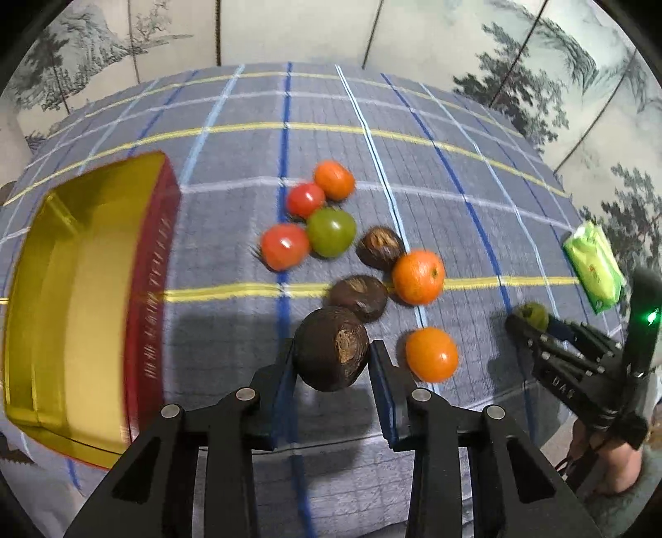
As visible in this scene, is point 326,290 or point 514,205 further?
point 514,205

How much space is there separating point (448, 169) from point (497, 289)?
0.169 m

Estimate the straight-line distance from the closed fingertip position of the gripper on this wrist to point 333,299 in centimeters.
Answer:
3.9

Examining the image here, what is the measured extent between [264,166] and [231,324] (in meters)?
0.160

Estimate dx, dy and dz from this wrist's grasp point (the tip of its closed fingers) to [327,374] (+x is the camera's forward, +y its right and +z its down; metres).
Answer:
(-0.030, -0.002, 0.005)

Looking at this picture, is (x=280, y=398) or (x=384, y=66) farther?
(x=384, y=66)

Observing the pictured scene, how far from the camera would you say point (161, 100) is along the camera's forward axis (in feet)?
0.933

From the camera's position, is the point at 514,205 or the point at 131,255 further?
the point at 514,205

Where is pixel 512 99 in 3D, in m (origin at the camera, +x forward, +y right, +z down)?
(0.588, 0.683, -0.681)

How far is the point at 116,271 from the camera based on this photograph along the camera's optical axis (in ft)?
0.361

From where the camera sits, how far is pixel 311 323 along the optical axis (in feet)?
0.366

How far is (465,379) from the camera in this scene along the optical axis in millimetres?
170

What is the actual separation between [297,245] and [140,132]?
12.67 inches

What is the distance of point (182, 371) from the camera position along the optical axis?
14.1 cm

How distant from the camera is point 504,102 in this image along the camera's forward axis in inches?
24.17

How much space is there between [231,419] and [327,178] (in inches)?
7.22

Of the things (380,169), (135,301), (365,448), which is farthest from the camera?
(380,169)

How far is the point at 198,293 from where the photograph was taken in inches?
6.53

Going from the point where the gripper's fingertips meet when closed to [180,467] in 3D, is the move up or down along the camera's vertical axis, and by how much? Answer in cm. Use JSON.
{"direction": "down", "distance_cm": 1.6}

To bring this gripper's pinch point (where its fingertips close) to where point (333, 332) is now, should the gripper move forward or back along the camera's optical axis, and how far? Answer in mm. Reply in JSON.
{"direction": "back", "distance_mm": 26}

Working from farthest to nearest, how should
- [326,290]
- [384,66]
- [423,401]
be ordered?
[384,66] > [326,290] > [423,401]

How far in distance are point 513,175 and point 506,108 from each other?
66.2cm

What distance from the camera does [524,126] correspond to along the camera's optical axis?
2.188 feet

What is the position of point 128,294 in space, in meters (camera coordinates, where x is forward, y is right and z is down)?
(0.108, -0.113, 0.008)

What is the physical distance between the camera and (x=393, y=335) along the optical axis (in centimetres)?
17.7

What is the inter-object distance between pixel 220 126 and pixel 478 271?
0.340 metres

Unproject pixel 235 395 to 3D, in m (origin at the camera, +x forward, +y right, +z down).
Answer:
(0.074, -0.032, 0.038)
